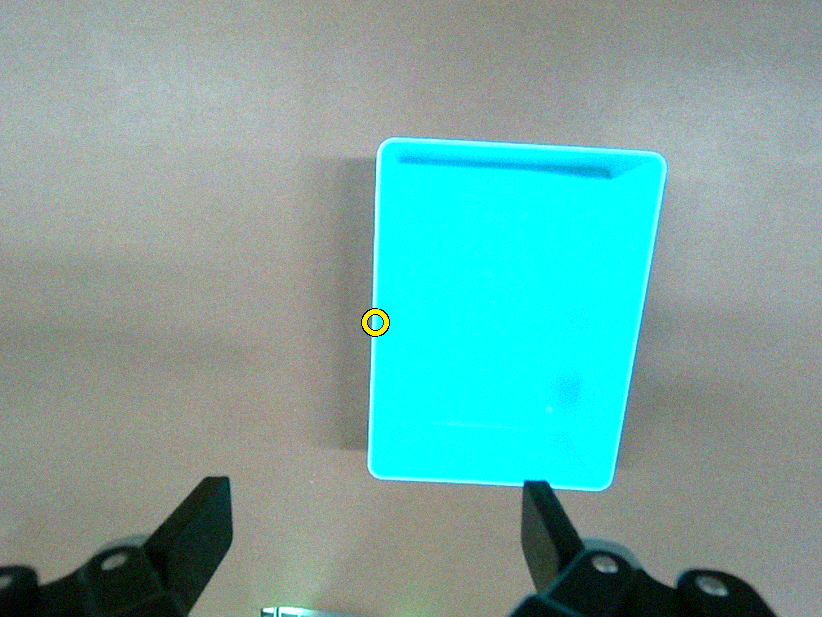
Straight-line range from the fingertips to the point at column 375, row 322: 283 mm.
